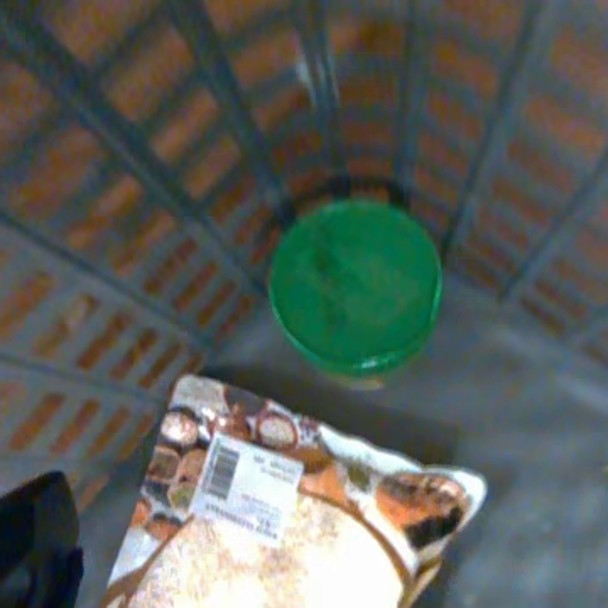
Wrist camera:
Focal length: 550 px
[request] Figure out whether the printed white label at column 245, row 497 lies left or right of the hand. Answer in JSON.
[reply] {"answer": "left"}
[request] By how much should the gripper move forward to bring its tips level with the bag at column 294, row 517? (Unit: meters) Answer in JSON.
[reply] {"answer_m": 0.111}
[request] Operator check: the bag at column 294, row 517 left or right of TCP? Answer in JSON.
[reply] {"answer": "left"}
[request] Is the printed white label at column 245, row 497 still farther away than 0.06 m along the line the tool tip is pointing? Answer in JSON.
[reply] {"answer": true}
